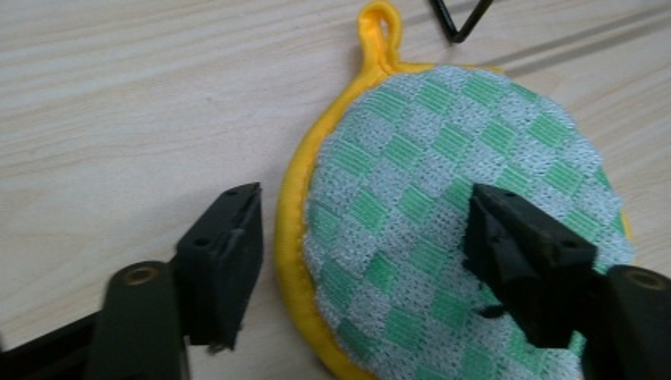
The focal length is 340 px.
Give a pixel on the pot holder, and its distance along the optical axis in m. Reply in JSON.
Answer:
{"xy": [461, 222], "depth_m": 0.089}

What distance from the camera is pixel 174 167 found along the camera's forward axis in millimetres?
127

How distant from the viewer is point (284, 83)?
0.14 m

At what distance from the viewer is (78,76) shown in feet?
0.43

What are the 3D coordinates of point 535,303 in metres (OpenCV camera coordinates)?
(0.039, 0.022, 0.067)

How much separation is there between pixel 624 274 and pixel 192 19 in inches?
6.32

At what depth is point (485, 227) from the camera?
79 mm

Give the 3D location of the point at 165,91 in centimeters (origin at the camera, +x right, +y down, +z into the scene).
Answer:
(-6.6, -3.8, 13.2)

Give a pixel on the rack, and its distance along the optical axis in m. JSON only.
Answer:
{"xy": [458, 35], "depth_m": 0.142}

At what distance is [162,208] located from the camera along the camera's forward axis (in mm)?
124

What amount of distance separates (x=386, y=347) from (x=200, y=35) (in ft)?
0.44

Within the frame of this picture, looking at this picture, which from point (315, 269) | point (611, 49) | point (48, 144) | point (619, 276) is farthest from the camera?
point (611, 49)

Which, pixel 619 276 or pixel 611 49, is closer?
pixel 619 276

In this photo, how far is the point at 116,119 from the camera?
129 millimetres

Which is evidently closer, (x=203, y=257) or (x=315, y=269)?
(x=203, y=257)

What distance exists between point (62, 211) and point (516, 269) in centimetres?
14.3

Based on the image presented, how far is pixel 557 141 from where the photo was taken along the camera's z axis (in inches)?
4.27

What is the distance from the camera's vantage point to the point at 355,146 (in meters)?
0.11

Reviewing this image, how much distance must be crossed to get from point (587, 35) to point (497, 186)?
11.9 centimetres
